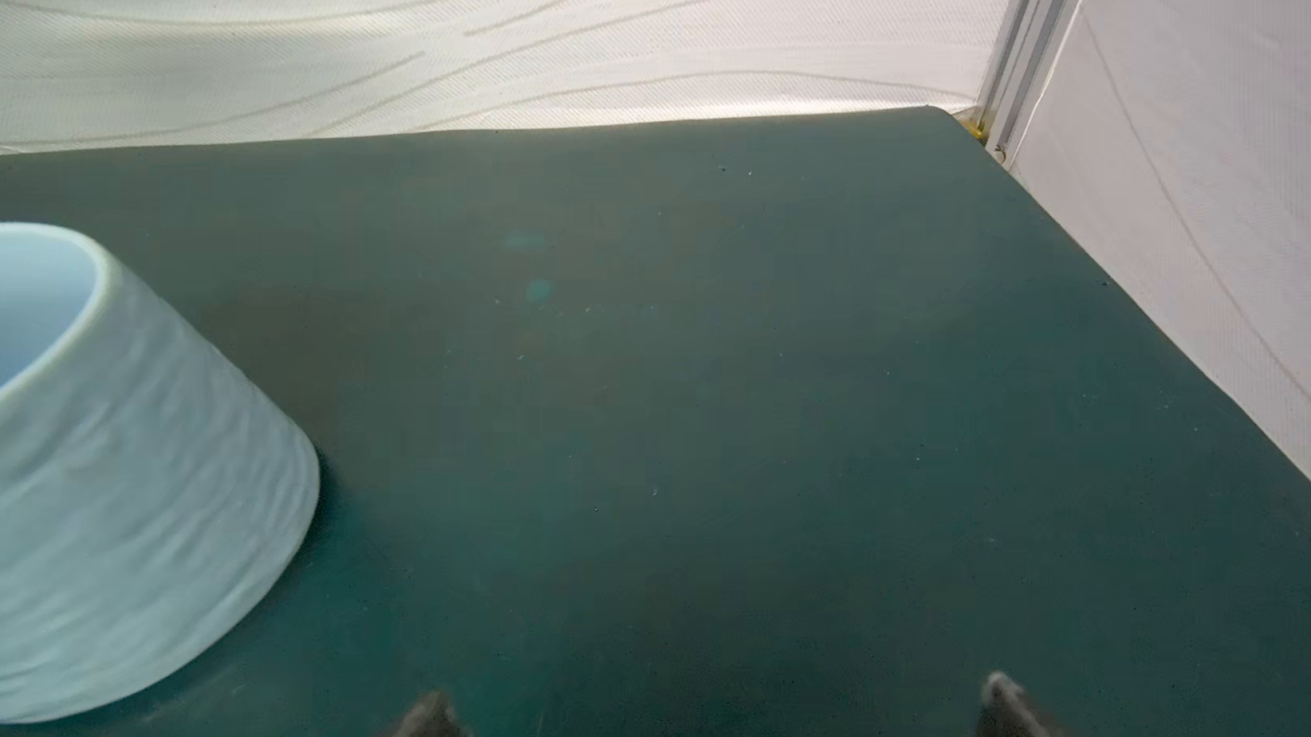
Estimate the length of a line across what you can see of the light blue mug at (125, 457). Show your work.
Real size ≈ 11.6 cm
Endpoints: (125, 267), (125, 697)
Size in the image = 697 - 267 = 430 px
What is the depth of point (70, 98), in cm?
35.6
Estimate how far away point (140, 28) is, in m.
0.33
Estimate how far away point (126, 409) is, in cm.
13.1
